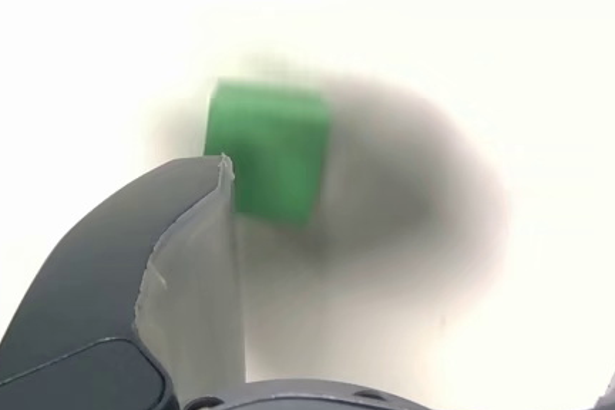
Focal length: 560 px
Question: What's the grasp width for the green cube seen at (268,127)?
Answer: Roughly 4.1 cm.

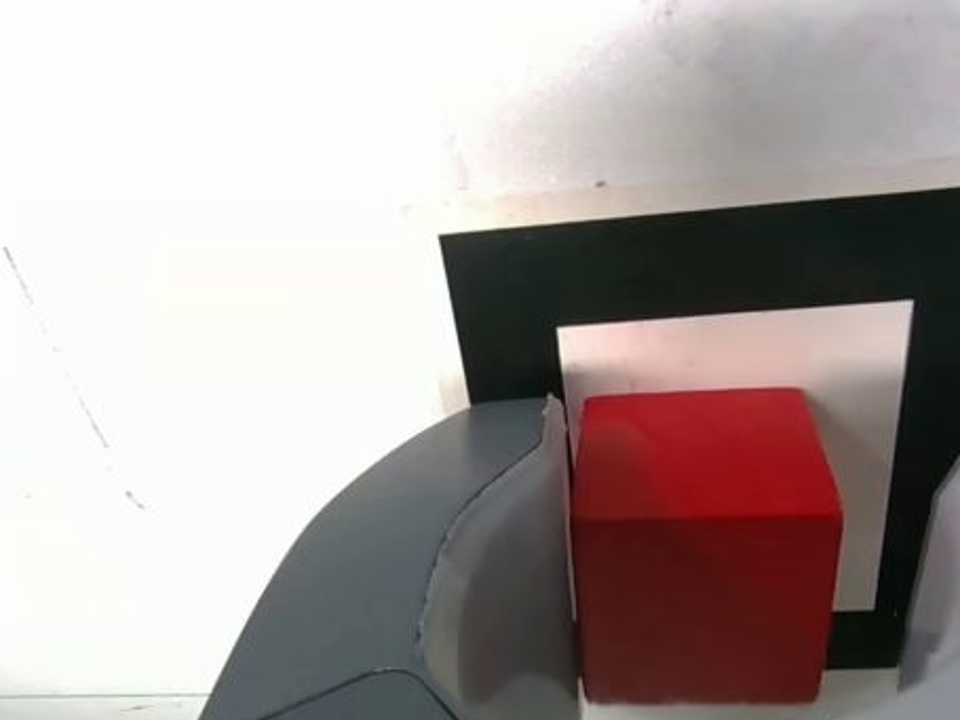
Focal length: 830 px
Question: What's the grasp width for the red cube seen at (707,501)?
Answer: Roughly 3.9 cm.

